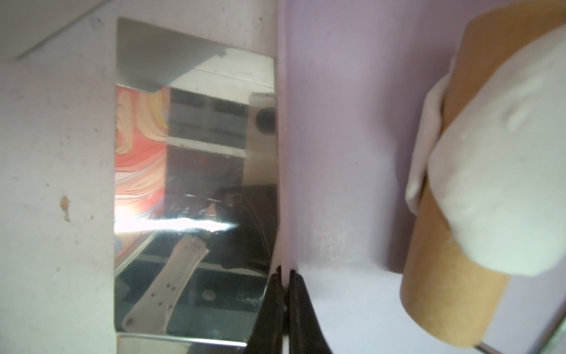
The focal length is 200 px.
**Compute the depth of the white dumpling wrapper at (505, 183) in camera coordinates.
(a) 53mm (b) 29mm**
(a) 53mm

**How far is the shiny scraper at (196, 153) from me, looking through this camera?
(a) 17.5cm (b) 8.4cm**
(b) 8.4cm

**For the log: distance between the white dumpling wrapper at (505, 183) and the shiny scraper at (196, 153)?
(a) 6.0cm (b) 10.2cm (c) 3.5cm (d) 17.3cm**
(b) 10.2cm

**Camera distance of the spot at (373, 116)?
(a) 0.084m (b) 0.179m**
(a) 0.084m

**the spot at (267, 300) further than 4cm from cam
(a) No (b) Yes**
(b) Yes

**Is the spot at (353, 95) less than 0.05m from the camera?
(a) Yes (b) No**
(b) No

